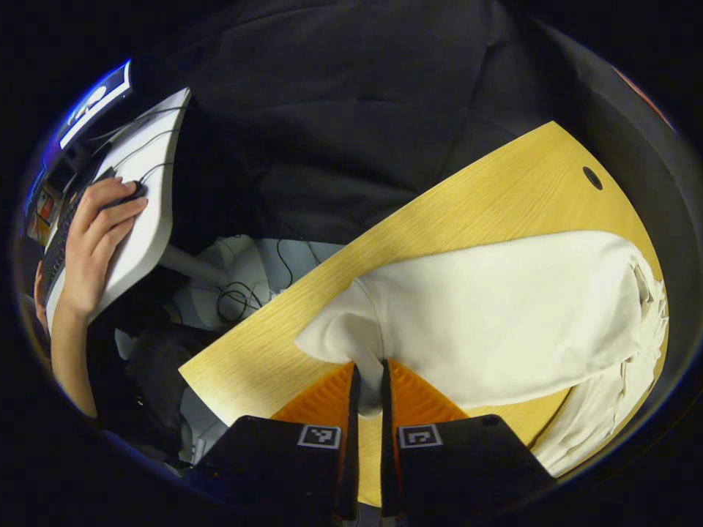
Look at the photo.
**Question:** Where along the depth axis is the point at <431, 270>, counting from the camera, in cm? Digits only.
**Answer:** 16.7

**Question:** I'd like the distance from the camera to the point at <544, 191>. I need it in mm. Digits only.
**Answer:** 206

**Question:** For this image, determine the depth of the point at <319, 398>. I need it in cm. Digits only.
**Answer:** 9.5

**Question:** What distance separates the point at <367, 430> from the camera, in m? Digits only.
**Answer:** 0.132

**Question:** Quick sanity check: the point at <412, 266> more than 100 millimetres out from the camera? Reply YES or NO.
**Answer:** YES

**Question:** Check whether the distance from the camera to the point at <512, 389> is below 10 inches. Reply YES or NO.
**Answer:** YES

